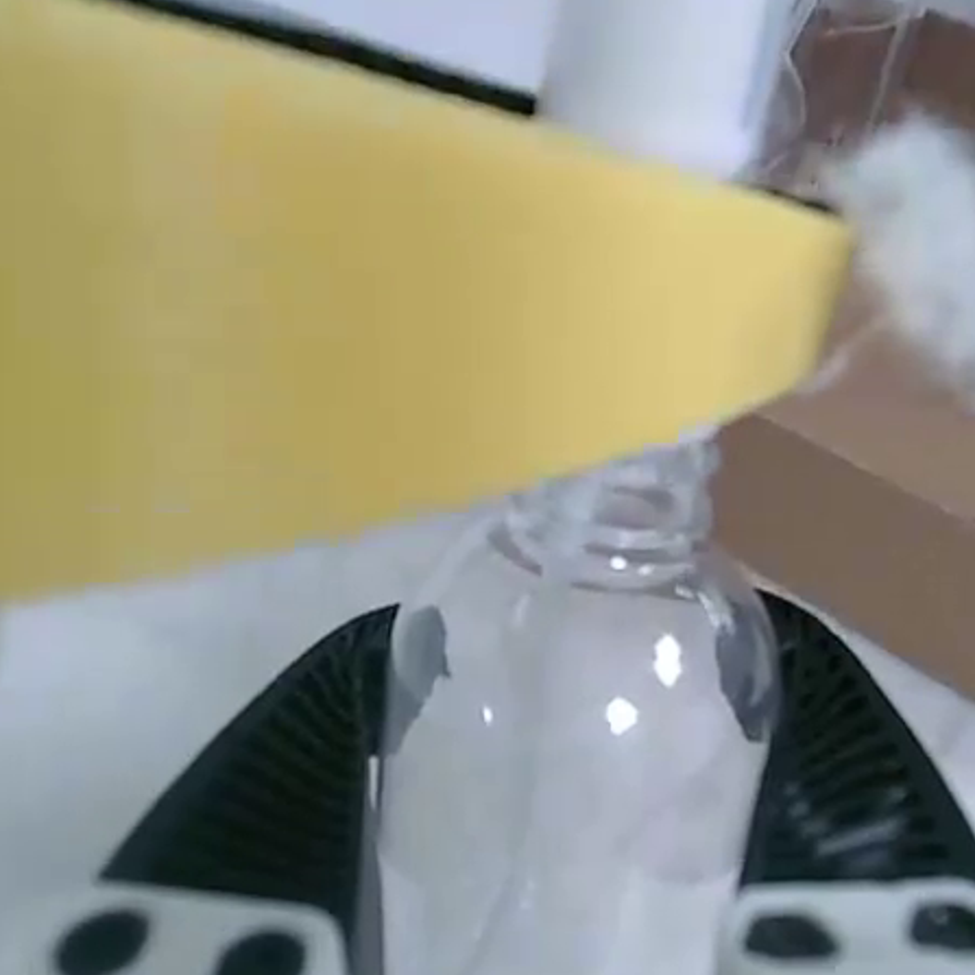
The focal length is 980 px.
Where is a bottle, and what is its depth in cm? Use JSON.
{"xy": [585, 661], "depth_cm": 10.4}
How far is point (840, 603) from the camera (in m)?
0.211
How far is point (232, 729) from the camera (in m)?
0.099
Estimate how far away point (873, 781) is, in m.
0.092
